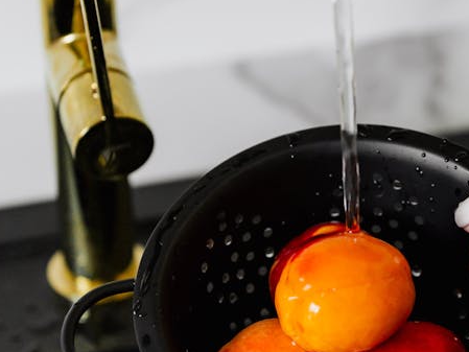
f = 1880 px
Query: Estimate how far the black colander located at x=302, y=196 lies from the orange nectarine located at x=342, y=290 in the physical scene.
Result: 8.4 centimeters
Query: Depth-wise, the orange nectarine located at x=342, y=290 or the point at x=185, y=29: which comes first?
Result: the orange nectarine located at x=342, y=290
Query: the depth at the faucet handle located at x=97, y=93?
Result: 89.2 centimeters
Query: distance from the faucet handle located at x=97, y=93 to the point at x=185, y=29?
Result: 23.3 centimeters
